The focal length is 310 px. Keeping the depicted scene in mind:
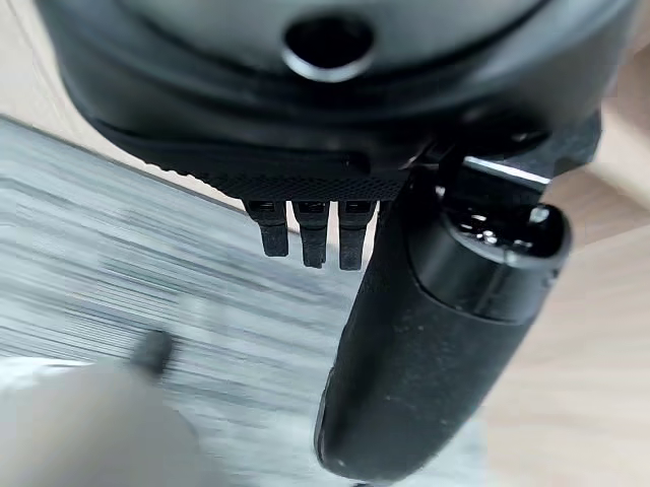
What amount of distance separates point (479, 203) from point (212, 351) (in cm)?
58.9

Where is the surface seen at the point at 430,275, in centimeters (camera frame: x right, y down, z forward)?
(1.8, 0.4, 6.3)

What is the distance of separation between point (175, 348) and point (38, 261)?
260mm

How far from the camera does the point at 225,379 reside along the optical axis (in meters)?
0.552

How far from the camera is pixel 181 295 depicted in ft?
1.842

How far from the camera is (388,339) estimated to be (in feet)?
0.240

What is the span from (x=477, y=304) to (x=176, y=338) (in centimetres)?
58.8

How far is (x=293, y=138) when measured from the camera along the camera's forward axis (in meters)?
0.060

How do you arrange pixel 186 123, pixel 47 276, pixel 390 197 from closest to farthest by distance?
pixel 186 123 → pixel 390 197 → pixel 47 276

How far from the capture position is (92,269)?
525 millimetres

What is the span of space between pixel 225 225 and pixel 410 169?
0.615 meters

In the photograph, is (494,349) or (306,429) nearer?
(494,349)

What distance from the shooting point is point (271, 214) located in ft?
0.405

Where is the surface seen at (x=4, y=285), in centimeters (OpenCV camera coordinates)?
(-52.6, 4.9, 47.4)

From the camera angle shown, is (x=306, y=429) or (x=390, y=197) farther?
(x=306, y=429)

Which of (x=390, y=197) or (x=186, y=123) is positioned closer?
(x=186, y=123)

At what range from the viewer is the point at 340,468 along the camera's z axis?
0.096 metres

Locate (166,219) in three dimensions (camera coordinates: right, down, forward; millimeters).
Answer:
(-333, -67, 588)

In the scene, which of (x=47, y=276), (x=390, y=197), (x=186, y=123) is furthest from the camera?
(x=47, y=276)

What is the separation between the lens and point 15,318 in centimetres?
46.8

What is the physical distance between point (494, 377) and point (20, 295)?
0.675m

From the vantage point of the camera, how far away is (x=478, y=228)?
61 mm

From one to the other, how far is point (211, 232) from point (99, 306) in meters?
0.220
